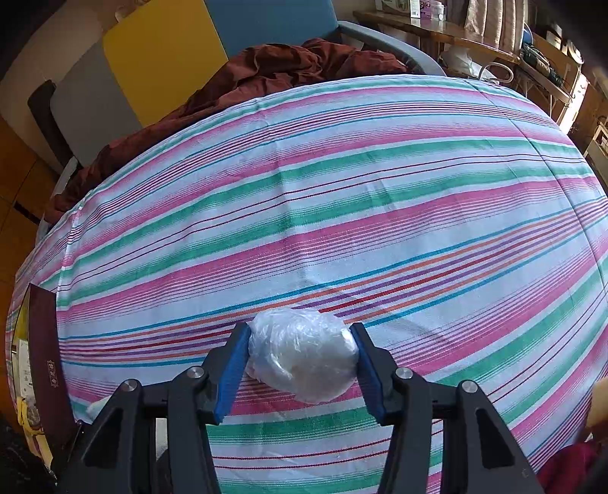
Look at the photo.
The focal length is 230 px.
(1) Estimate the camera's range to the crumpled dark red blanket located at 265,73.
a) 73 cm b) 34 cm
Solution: b) 34 cm
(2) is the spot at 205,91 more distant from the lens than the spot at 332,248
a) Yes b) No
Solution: a) Yes
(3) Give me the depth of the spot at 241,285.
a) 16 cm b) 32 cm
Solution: a) 16 cm
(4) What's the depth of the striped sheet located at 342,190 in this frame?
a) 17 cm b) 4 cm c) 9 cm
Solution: a) 17 cm
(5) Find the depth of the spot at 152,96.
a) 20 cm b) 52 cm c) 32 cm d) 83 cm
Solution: b) 52 cm
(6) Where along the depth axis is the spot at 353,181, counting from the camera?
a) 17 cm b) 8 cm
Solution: a) 17 cm
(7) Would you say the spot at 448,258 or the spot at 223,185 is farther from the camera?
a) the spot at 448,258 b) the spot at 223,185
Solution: b) the spot at 223,185
